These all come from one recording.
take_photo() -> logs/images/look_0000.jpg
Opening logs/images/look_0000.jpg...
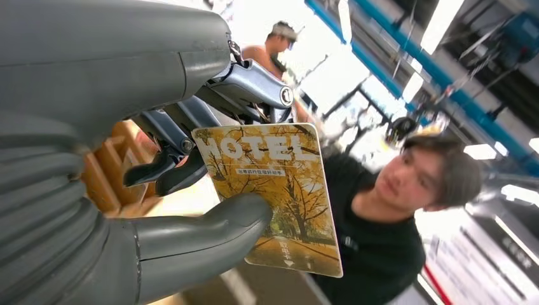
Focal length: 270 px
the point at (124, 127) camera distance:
14.4 inches
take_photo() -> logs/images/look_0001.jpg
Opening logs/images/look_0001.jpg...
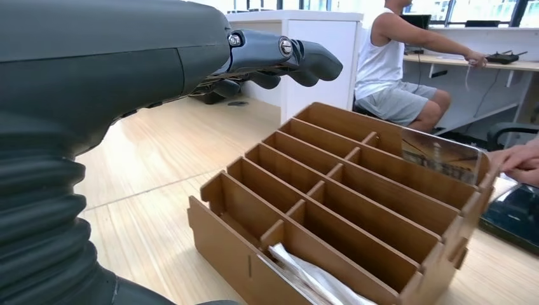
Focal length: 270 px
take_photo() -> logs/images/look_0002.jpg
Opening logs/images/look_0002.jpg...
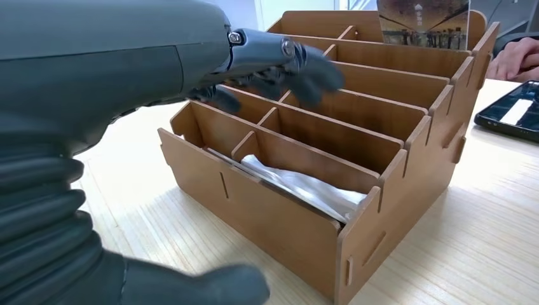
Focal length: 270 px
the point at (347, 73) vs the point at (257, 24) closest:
the point at (347, 73)
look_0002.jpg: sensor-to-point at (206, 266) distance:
7.8 inches
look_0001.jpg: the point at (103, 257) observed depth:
11.0 inches
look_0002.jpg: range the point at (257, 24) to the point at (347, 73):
12.8 inches
